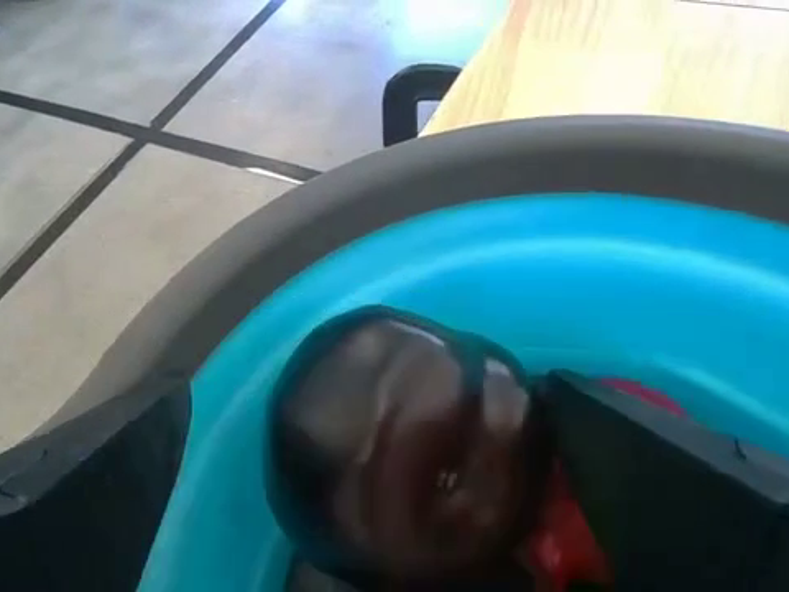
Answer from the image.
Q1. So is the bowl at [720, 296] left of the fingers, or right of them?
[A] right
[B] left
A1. A

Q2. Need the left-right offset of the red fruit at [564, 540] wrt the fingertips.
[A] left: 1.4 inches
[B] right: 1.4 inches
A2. B

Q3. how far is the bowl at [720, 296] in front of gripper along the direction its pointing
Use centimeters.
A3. 1.0 centimeters

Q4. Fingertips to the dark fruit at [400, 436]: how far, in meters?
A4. 0.015 meters

